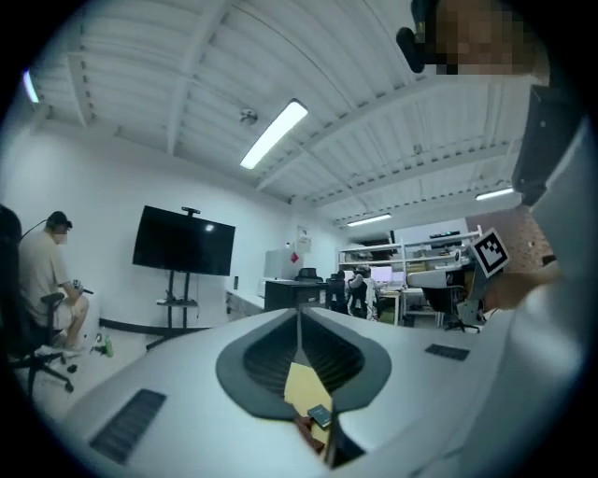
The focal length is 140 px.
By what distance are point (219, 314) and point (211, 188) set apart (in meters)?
3.091

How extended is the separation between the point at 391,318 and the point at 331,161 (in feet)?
15.810

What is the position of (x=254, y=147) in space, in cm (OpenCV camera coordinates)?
(-75.2, -164.8, 202.3)

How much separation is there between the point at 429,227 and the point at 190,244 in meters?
8.085

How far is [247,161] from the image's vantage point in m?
2.373

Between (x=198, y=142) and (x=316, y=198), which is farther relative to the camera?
(x=316, y=198)

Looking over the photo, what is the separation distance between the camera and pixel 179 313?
2.251 meters

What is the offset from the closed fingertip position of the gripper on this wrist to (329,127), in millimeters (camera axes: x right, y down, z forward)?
(527, -2177, 1966)

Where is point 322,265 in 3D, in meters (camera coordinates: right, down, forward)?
(0.904, 0.798, 5.397)

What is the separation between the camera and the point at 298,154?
2.640 meters

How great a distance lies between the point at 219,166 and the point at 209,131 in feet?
3.651

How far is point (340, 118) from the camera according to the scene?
1898 mm

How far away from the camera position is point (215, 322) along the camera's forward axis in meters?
2.731

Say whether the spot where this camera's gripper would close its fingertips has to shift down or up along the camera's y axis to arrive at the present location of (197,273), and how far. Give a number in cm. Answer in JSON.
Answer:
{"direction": "down", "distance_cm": 45.8}

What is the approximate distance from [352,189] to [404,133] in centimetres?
220.3

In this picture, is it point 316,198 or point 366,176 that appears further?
point 316,198

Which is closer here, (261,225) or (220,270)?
(220,270)

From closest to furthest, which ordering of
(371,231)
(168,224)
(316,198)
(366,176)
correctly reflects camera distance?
(168,224) < (366,176) < (316,198) < (371,231)

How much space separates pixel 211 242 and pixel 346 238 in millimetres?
6070

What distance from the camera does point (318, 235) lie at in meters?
5.461

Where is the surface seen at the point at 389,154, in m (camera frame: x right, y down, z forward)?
(2.034, -2.069, 2.568)

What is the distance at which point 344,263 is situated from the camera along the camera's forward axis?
592.5cm

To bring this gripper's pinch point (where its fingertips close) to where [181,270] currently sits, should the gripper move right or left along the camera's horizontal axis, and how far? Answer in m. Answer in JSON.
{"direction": "left", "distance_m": 2.100}

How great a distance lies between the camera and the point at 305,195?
476.4 cm

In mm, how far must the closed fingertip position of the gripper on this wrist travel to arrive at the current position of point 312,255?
4987

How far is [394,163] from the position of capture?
280.7 cm

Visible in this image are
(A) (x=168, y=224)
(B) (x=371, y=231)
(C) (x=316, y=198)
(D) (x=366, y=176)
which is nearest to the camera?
(A) (x=168, y=224)
